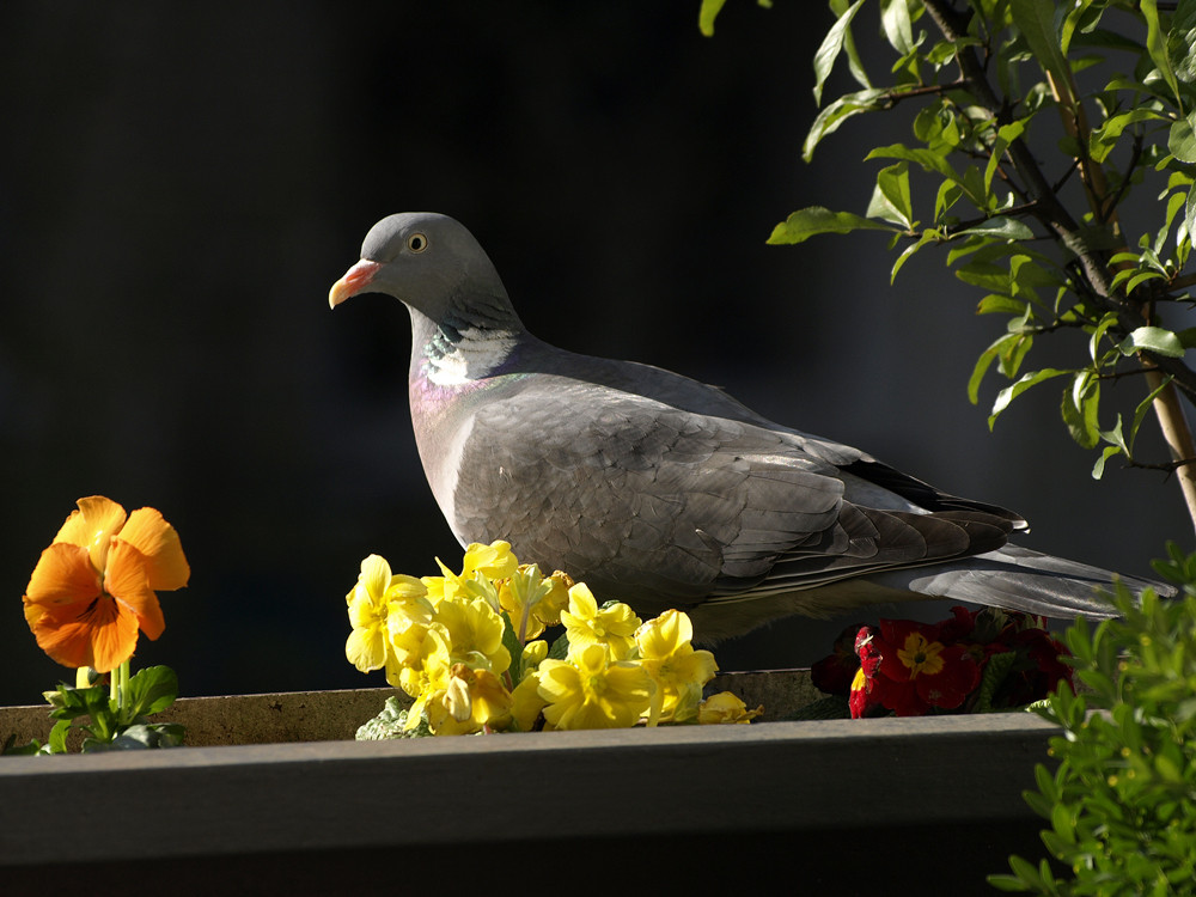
point-to-point distance the orange pansy flower at column 103, row 584–the yellow flower cluster at column 506, row 652: 0.171 metres.
estimated depth of the green leaf at column 822, row 225: 0.856 metres.
lens-to-yellow flower cluster distance: 0.733 metres.
